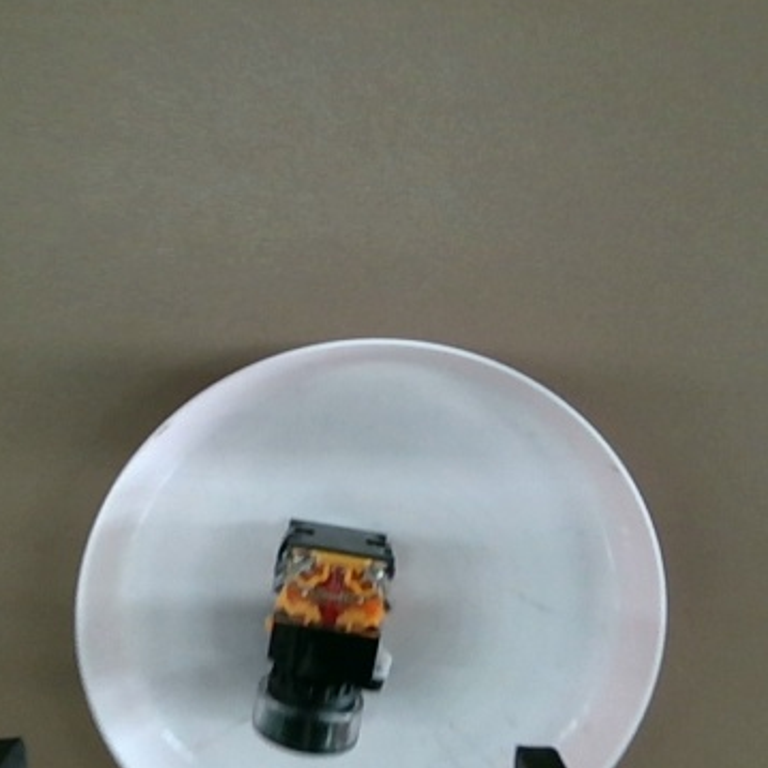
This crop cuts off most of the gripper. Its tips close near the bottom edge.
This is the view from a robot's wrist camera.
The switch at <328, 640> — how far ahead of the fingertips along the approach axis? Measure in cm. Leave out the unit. 8.3
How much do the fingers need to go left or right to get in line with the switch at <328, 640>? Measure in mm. right 10
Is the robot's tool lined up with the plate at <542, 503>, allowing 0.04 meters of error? No
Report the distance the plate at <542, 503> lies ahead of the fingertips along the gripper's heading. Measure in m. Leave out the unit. 0.106
